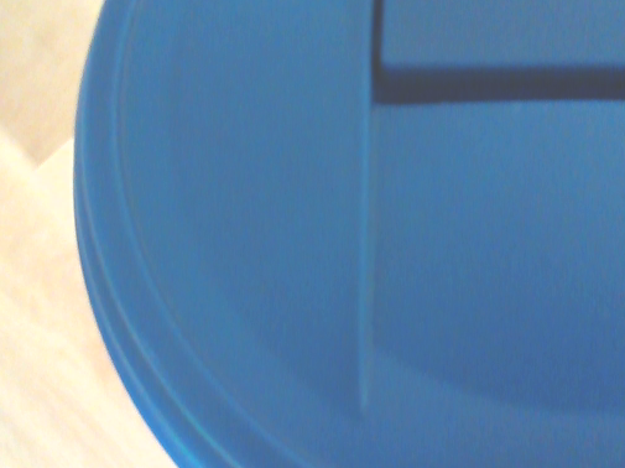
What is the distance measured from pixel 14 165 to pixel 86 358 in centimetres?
11.7

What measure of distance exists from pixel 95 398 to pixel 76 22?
0.693 feet

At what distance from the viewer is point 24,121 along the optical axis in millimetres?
430

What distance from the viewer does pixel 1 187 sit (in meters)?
0.429

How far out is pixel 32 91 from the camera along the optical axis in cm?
43.1

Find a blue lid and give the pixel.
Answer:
[416, 250]

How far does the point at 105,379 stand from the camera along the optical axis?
413mm

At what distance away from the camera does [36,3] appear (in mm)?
434

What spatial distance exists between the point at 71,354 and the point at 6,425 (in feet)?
0.171

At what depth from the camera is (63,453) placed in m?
0.412

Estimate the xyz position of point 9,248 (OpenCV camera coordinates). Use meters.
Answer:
(-0.170, 0.008, 0.426)

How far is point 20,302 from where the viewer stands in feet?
1.387

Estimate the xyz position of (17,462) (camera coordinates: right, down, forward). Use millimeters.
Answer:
(-160, 125, 415)

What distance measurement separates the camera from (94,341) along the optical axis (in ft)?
1.365
